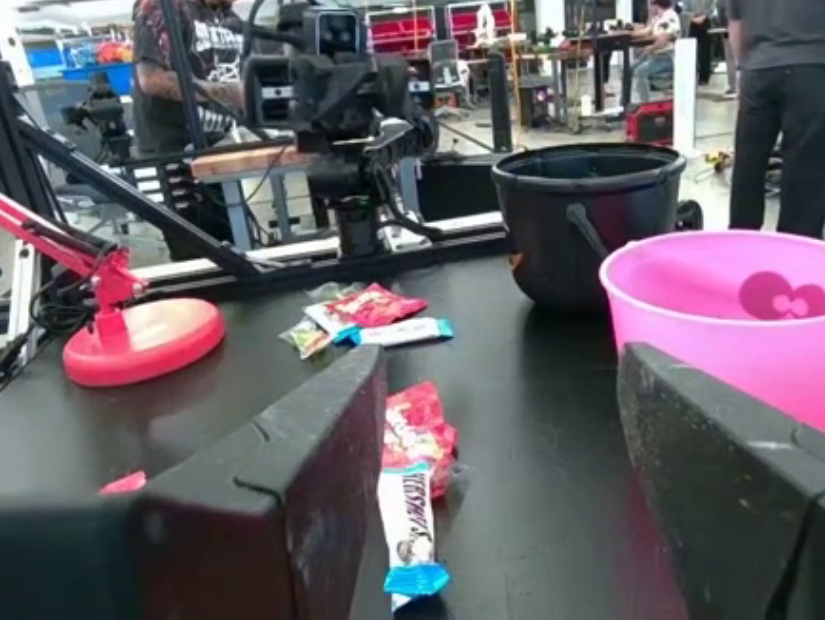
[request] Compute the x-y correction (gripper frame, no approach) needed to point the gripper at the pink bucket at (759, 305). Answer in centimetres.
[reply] The gripper should go 19.6 centimetres right and 10.5 centimetres down.
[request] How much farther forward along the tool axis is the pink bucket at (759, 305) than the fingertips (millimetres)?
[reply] That'd be 276 millimetres.
